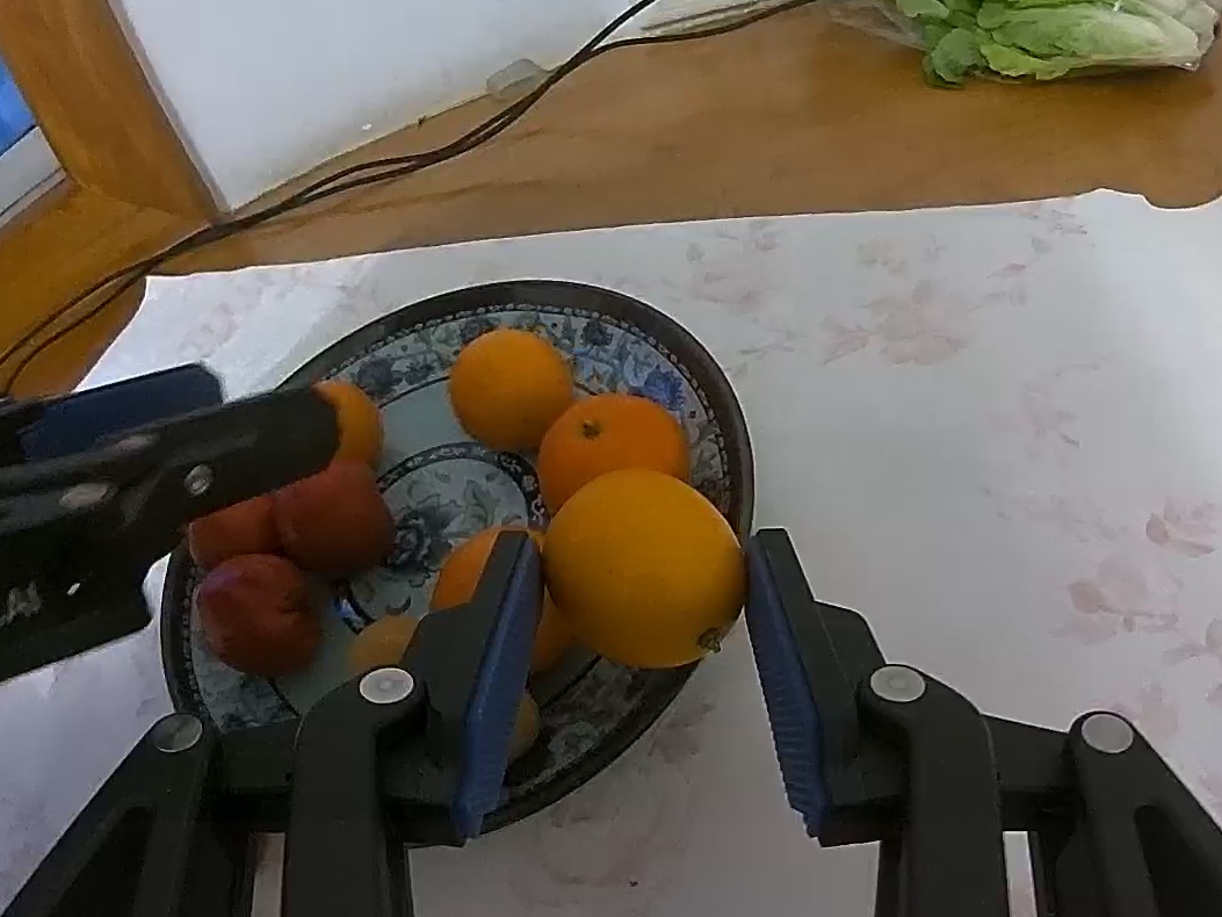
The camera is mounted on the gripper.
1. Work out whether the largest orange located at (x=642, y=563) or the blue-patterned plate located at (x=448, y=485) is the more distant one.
the blue-patterned plate
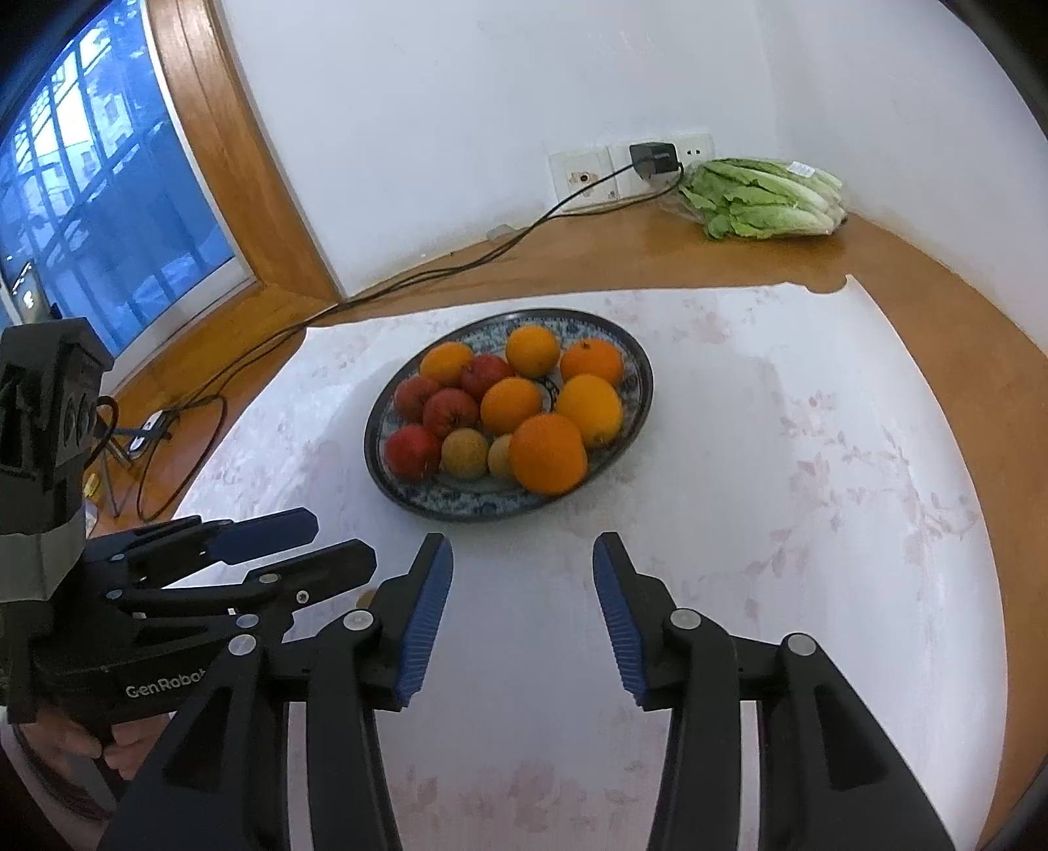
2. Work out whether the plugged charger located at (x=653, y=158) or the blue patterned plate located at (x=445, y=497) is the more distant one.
the plugged charger
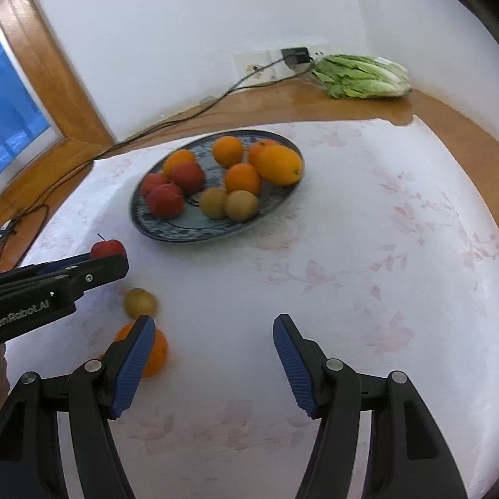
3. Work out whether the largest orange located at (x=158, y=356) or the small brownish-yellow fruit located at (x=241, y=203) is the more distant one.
the small brownish-yellow fruit
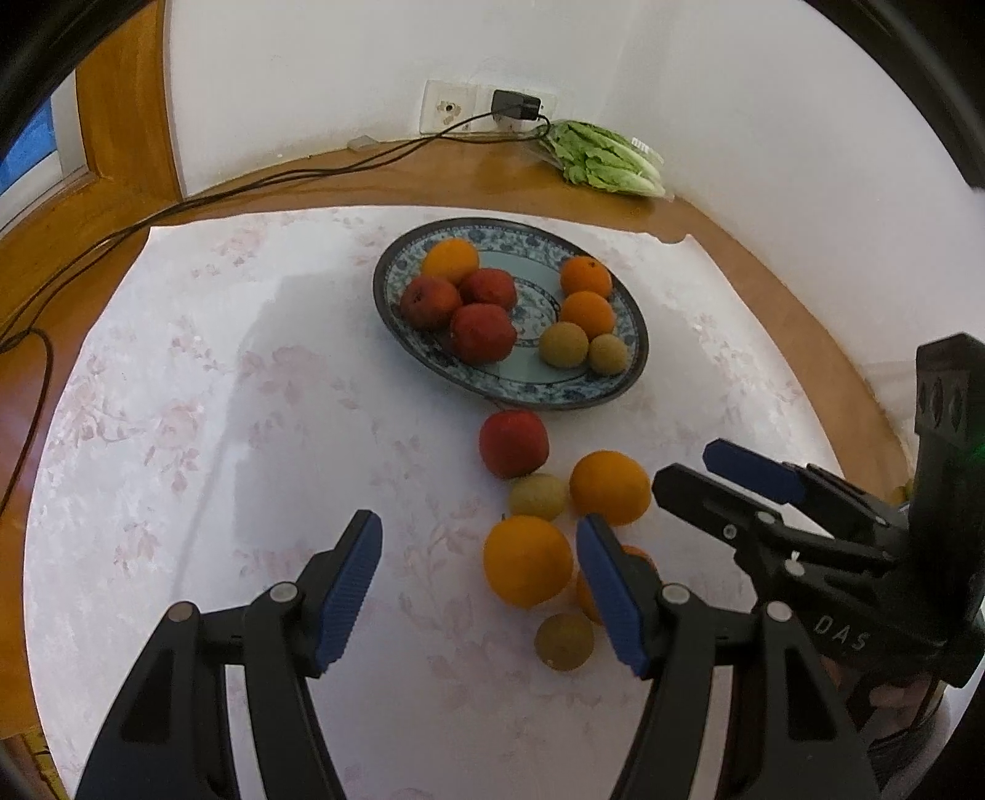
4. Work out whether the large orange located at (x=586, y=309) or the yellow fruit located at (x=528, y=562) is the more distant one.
the large orange
